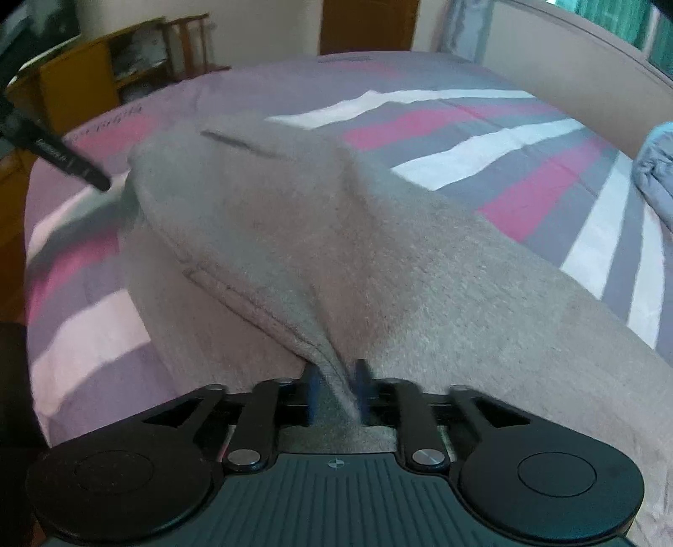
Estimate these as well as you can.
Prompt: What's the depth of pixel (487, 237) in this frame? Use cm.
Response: 20.0 cm

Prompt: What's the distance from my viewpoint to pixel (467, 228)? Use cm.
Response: 20.0 cm

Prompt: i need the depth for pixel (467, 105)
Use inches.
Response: 20.3 in

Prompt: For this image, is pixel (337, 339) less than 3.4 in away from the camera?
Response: no

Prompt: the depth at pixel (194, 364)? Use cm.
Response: 14.8 cm

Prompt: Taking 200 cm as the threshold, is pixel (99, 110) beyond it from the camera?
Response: no

